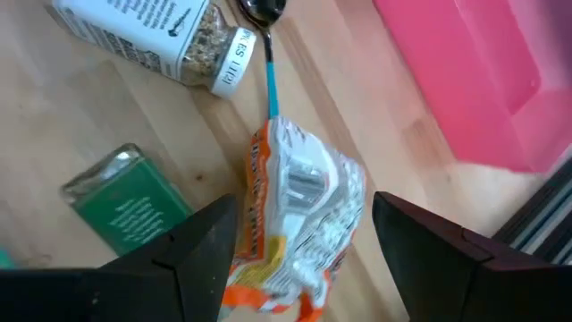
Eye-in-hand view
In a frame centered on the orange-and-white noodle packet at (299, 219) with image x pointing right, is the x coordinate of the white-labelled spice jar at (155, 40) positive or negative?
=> negative
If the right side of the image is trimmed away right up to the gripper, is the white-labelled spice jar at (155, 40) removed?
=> no
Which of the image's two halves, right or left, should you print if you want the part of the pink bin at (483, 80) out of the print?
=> left
